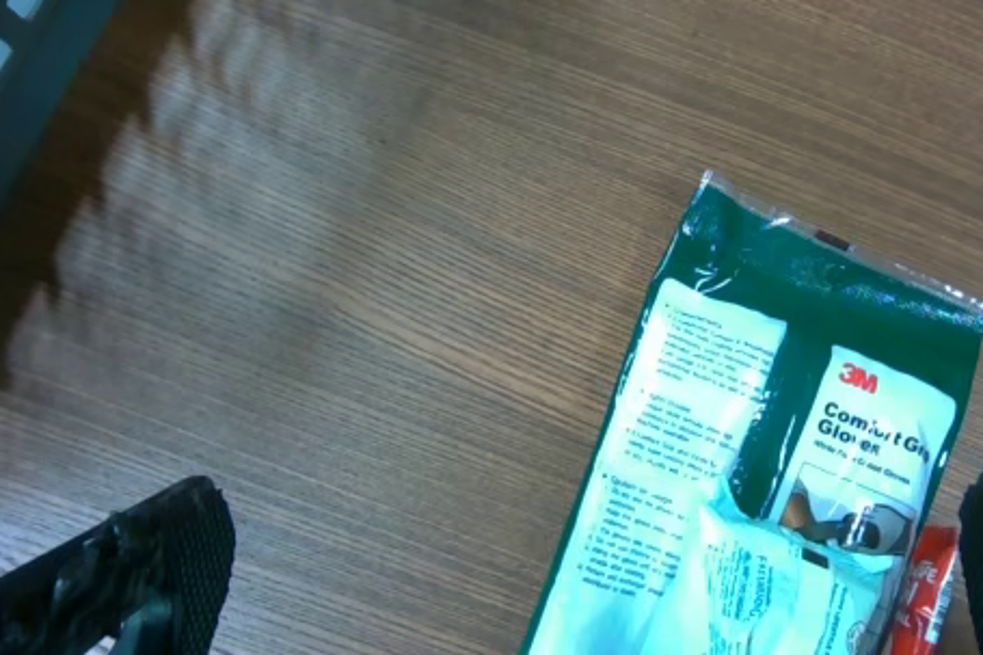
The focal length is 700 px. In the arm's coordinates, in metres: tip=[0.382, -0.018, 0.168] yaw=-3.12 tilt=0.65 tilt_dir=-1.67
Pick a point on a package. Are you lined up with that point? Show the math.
Package: at (772, 461)
Spot straight below the gripper: (553, 443)
Gap right in the image ≈ 0.083 m
Gap up in the image ≈ -0.006 m
Image right, in the arm's axes = (cos(yaw), sin(yaw)) = (cos(-3.12), sin(-3.12)) = (-1.000, -0.022)
Image up, in the arm's axes = (-sin(yaw), cos(yaw)) = (0.022, -1.000)
Move = gap right × image right + gap up × image up = 0.083 × (-1.000, -0.022) + (-0.006) × (0.022, -1.000) = (-0.083, 0.004) m
New position = tip + move = (0.382, -0.018) + (-0.083, 0.004) = (0.299, -0.014) m
Length of the move = √((-0.083)² + 0.004²) = 0.083 m
Lined up (within 0.02 m)? 0.083 ≥ 0.02, so no
